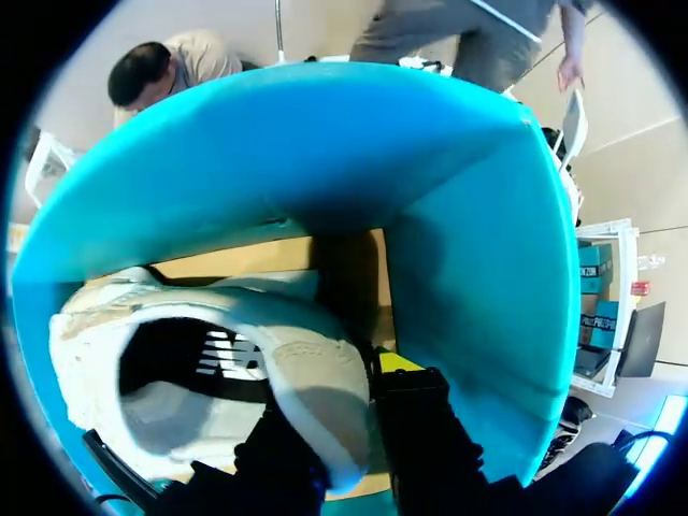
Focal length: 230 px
- Which one is closer up, the spot at pixel (205, 229) or the spot at pixel (414, 307)? Answer in a sentence.
- Pretty sure it's the spot at pixel (205, 229).
- What's the range from the camera to the spot at pixel (484, 380)? No need to be exact. Tell me briefly.
- Depth: 7 cm.
- What is the distance between the camera and the spot at pixel (243, 268)? No need to be exact. Answer in a sentence.
- It's about 15 cm away.
- Report the depth value at the spot at pixel (418, 232). No need to be exact. Tell me briefly.
- Depth: 11 cm.
- Judge whether the spot at pixel (166, 275) lies more than 7 cm away from the camera.
- Yes.
- camera to the spot at pixel (477, 320) distance pls
No need to be exact. Answer in a sentence.
- Its depth is about 7 cm.
- Estimate, in the real 3D scene, the distance from the spot at pixel (414, 307) to the spot at pixel (484, 380). No need to be exact. Tell me briefly.
- Looks like 7 cm.
